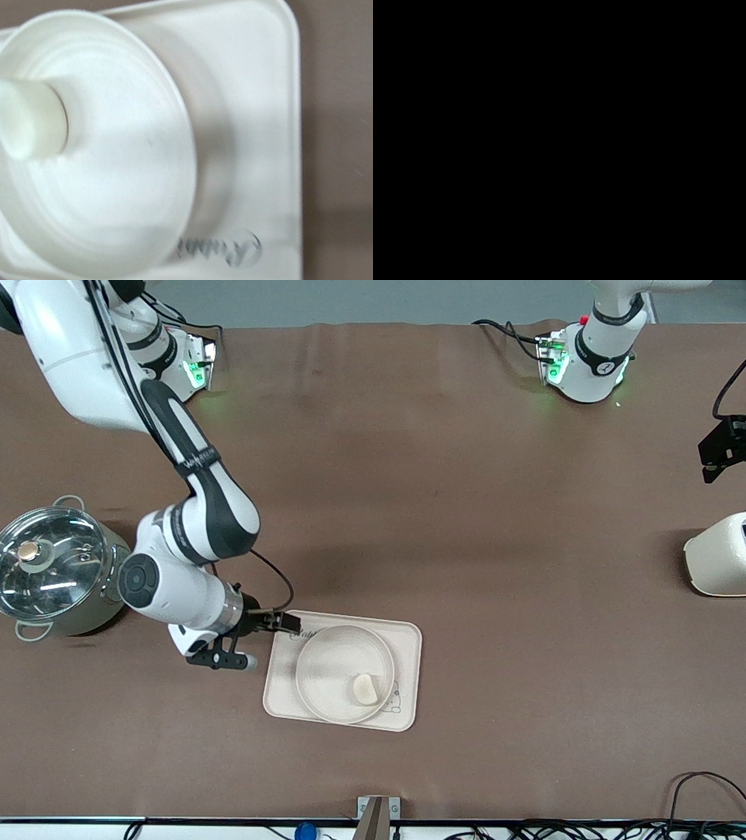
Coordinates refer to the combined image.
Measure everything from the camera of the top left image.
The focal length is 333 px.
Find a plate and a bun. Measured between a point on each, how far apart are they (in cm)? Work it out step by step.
Plate: at (119, 184), depth ≈ 26.1 cm
Bun: at (25, 119), depth ≈ 23.7 cm
Gap in the image plane ≈ 7.7 cm
Depth gap = 26.1 − 23.7 = 2.4 cm
Distance = √(gap in the image plane² + depth gap²) = √(7.7² + 2.4²) = 8.1 cm
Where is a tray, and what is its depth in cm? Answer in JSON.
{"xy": [248, 89], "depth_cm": 21.3}
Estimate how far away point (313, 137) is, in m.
0.210
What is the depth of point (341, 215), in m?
0.213
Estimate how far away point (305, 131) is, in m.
0.211
